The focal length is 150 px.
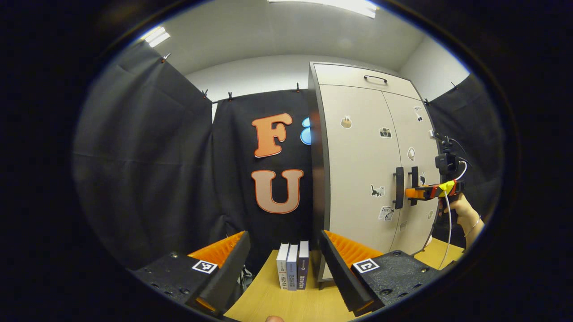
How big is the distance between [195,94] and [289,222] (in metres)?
1.19

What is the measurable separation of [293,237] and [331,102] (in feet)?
2.94

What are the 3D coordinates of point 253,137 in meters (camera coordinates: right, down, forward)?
(-0.221, -0.200, 0.944)

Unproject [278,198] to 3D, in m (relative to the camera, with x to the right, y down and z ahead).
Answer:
(-0.049, 0.250, 0.870)

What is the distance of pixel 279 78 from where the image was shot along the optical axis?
1373 millimetres

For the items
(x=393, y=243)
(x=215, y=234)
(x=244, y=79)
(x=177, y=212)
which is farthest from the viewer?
(x=244, y=79)

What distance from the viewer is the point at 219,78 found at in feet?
4.64

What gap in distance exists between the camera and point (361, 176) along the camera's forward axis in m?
0.37

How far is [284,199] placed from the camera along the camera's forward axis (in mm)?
864

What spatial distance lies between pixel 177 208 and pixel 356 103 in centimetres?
93.0

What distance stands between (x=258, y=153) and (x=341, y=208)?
690mm

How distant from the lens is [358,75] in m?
0.42

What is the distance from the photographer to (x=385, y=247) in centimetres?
32.7

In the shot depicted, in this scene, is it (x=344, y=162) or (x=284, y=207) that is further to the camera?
(x=284, y=207)

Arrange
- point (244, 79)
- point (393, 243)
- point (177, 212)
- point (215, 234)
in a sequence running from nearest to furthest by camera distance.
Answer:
point (393, 243), point (177, 212), point (215, 234), point (244, 79)

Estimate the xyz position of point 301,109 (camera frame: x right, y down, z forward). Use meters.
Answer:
(0.108, -0.427, 0.930)

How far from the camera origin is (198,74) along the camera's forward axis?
4.872 ft

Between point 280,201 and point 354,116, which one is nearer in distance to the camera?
point 354,116

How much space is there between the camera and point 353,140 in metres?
0.39

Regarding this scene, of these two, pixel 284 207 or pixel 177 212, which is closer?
pixel 177 212

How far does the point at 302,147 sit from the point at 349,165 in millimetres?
531

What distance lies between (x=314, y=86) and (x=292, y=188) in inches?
25.66

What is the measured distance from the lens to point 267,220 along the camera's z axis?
2.852 ft
